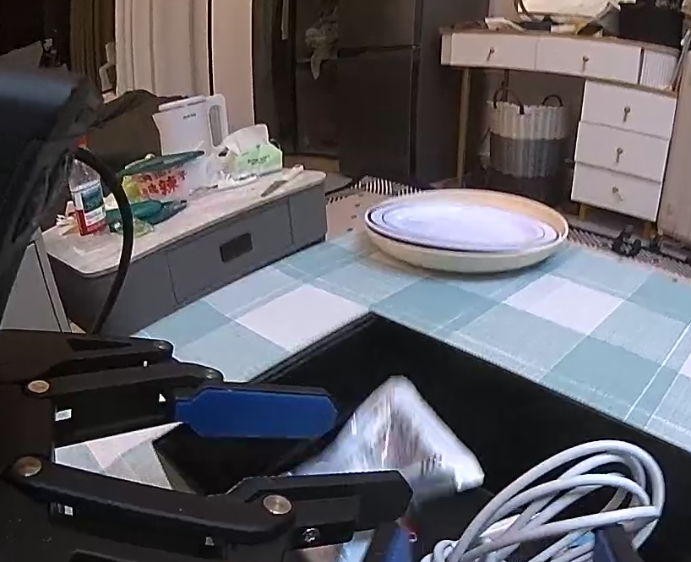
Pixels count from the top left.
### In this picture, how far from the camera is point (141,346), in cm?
About 18.6 cm

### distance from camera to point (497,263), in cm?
About 42.3 cm

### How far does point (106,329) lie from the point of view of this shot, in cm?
About 86.7 cm

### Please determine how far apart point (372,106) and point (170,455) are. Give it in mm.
About 2380 mm

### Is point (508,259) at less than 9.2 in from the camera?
No

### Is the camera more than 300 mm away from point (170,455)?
No

